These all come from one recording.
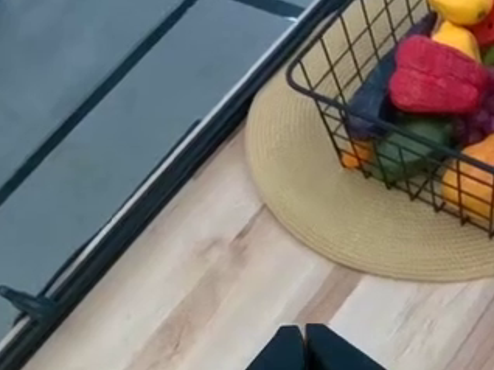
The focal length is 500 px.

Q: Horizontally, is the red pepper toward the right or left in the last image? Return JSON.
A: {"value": "right"}
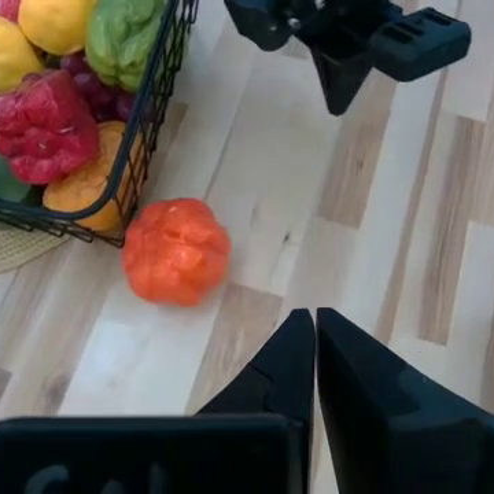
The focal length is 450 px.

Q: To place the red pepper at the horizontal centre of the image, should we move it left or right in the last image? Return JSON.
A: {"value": "right"}
